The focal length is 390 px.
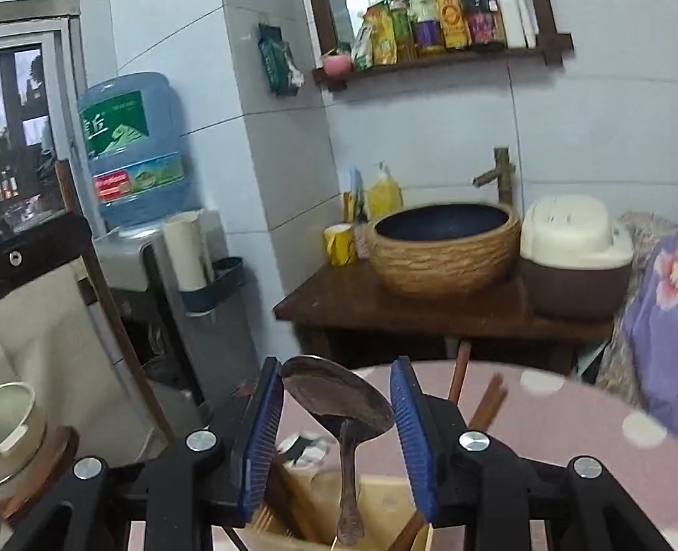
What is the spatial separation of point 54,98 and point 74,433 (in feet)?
3.039

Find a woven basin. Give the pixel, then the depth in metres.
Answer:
[444,247], 0.753 metres

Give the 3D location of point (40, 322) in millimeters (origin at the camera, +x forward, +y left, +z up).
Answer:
(829, 816, -132)

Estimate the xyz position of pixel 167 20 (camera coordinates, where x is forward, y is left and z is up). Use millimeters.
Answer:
(827, 474, 703)

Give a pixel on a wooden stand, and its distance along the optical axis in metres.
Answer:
(400, 310), 0.838 metres

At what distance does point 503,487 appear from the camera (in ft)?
0.209

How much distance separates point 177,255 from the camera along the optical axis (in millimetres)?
828

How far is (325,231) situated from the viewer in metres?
1.182

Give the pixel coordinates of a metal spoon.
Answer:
(343, 411)

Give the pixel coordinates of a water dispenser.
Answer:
(148, 190)

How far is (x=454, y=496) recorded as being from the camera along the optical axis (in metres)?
0.068

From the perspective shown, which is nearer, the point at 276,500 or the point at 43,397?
the point at 276,500

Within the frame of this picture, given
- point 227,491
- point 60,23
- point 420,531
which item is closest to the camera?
point 227,491

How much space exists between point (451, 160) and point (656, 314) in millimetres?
725

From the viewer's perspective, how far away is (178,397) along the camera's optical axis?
973 mm

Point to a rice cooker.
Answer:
(570, 260)

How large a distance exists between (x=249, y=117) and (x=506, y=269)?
0.706 metres

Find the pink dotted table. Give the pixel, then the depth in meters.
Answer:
(615, 461), 0.348 meters

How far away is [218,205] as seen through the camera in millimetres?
1004

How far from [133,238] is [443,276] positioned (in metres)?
0.730

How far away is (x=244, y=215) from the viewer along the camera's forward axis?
979mm

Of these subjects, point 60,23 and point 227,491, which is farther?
point 60,23

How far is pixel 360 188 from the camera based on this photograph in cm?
122.1
